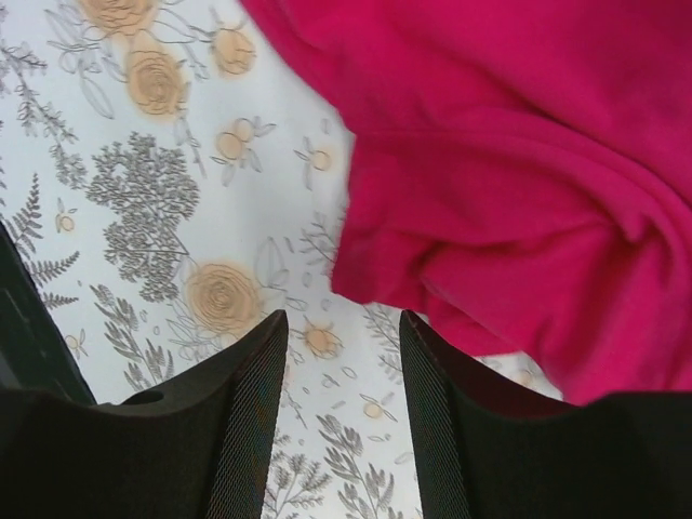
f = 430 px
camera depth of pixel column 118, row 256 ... 22.0 cm
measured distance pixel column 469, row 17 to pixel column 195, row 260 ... 16.1 cm
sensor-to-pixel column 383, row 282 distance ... 17.6 cm
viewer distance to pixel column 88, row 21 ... 18.3 cm
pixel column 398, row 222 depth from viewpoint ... 16.4 cm
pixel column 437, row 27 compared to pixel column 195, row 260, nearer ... pixel column 437, row 27
